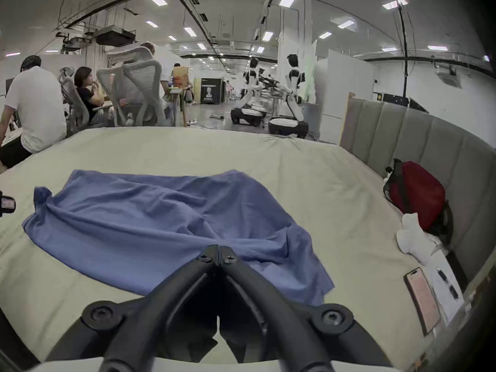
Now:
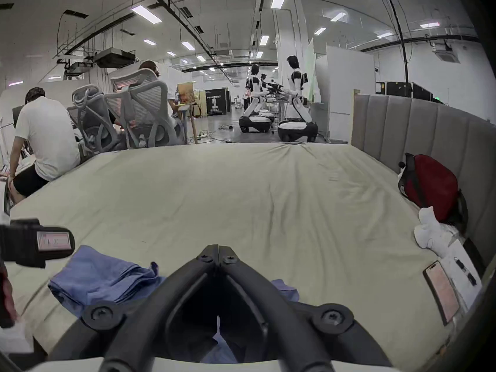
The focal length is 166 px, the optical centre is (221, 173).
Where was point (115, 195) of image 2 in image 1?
[95, 169]
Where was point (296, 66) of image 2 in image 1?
[295, 64]
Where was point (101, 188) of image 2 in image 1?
[83, 161]
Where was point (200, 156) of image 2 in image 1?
[187, 139]
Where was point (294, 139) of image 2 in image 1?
[284, 134]
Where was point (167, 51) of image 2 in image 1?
[168, 34]
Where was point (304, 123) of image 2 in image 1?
[295, 122]
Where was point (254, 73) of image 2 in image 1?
[252, 66]
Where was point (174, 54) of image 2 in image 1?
[175, 39]
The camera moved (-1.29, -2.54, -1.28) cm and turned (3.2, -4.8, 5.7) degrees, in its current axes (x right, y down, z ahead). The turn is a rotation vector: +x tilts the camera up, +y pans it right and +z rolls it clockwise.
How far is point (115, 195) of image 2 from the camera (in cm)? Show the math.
In image 1: (95, 169)
Lens distortion: too large to triangulate
Depth by eye ≈ 52.5 cm
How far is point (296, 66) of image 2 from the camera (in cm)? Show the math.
In image 1: (295, 64)
Lens distortion: too large to triangulate
Depth by eye ≈ 225.6 cm
